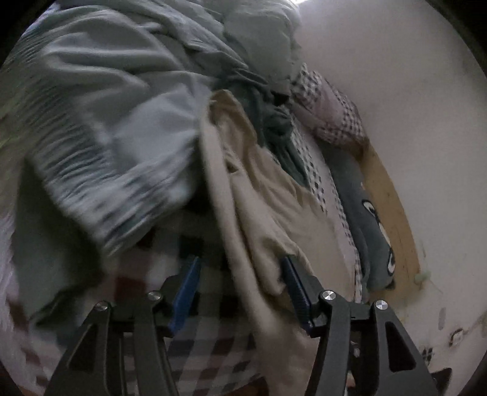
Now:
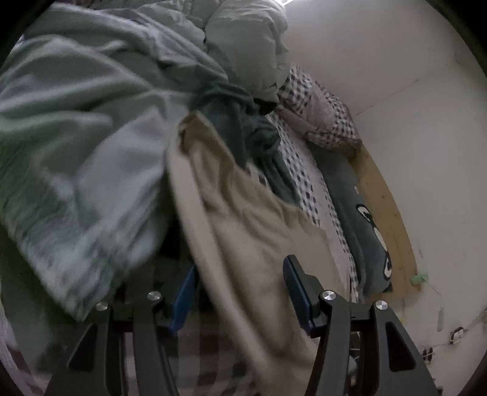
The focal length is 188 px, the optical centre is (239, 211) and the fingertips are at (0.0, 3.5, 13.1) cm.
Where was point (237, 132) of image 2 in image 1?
[257, 115]
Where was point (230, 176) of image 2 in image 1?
[251, 150]
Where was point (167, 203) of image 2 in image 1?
[200, 160]
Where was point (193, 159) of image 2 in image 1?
[220, 129]
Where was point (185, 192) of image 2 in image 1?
[213, 155]
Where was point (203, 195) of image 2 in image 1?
[228, 161]
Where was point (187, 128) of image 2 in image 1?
[215, 102]
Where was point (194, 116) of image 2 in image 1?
[222, 92]
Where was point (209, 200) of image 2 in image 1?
[232, 165]
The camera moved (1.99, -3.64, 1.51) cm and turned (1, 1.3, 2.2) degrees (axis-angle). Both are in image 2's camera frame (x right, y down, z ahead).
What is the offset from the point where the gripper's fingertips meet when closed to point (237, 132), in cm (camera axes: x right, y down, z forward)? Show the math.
In image 1: (257, 115)
Lens distortion: too large to triangulate
Depth ~ 29.1 cm
Right of the camera ~ -0.3 cm
Down from the camera ~ -12.9 cm
From the fingertips = (right, down, depth) - fingertips = (-0.3, -12.9, 29.1) - (0.0, 3.5, 13.1) = (-0.3, -16.4, 16.0) cm
Between the fingers? no
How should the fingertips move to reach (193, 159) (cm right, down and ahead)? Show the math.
In image 1: (220, 129)
Lens distortion: too large to triangulate
Depth ~ 18.5 cm
Right of the camera ~ -4.8 cm
Down from the camera ~ -5.4 cm
From the fingertips = (right, down, depth) - fingertips = (-4.8, -5.4, 18.5) - (0.0, 3.5, 13.1) = (-4.8, -8.9, 5.4) cm
Between the fingers? no
